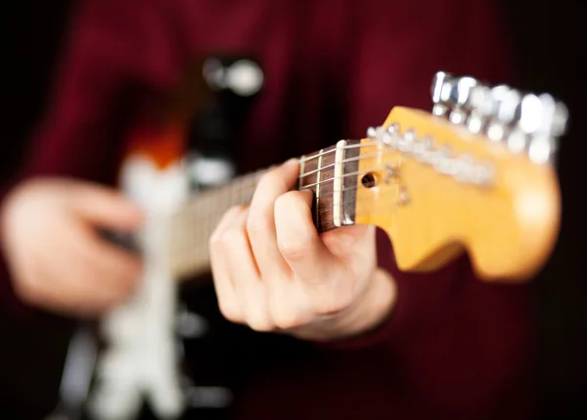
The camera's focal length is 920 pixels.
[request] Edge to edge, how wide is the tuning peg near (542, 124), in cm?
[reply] 2.0 cm
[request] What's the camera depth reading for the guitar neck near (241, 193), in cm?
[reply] 57.6 cm
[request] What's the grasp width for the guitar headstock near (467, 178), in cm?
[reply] 8.6 cm
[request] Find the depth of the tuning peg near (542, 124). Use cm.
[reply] 38.2 cm
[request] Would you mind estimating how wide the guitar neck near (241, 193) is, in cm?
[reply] 5.4 cm
